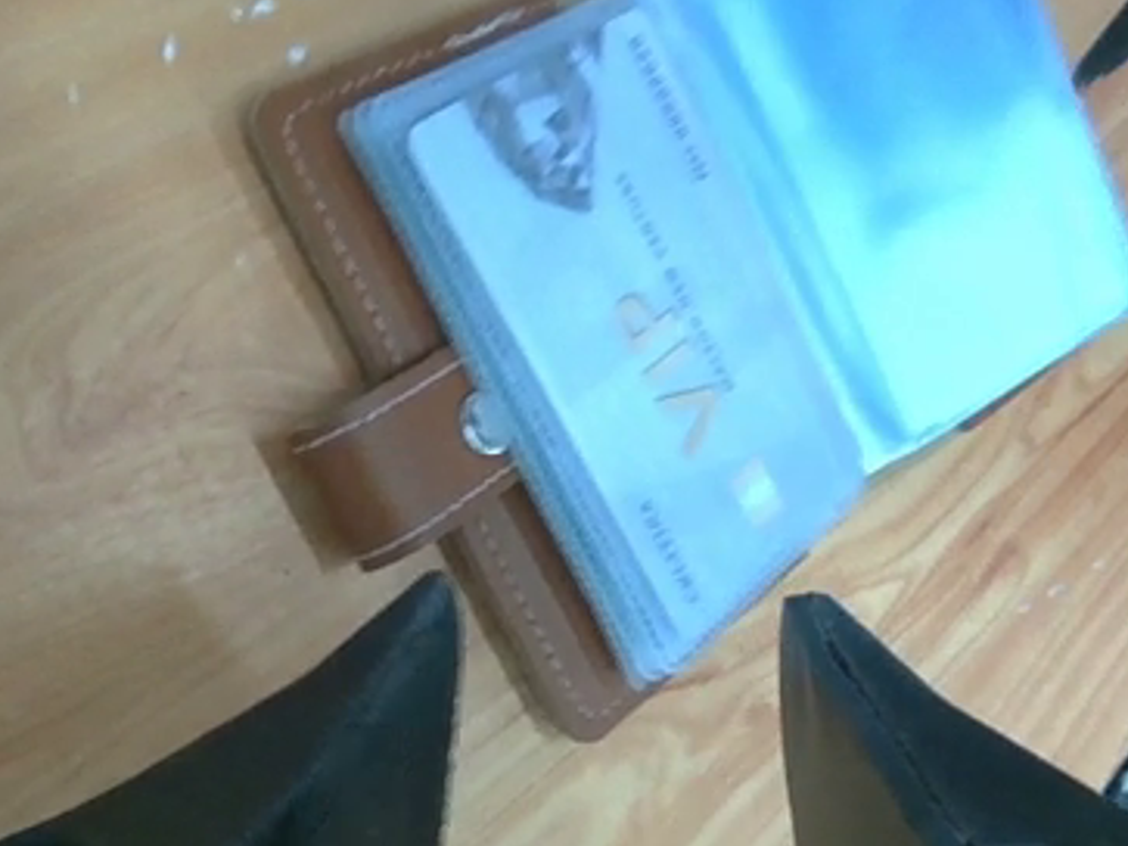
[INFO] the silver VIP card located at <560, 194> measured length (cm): 9.2
